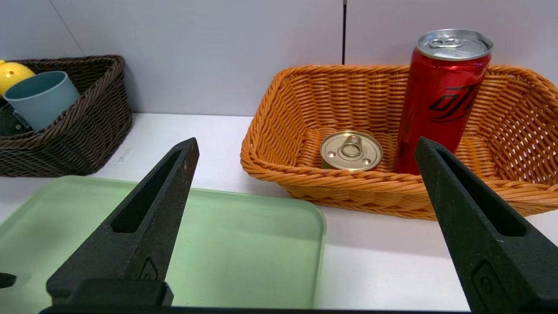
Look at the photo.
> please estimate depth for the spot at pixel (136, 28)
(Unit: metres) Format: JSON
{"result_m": 0.392}
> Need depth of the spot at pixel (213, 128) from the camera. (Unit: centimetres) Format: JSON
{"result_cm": 44.8}
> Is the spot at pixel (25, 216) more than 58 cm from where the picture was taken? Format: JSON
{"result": false}
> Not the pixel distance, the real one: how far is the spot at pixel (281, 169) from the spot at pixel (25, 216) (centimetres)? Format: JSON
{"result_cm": 34.4}
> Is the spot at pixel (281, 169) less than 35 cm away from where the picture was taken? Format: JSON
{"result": true}
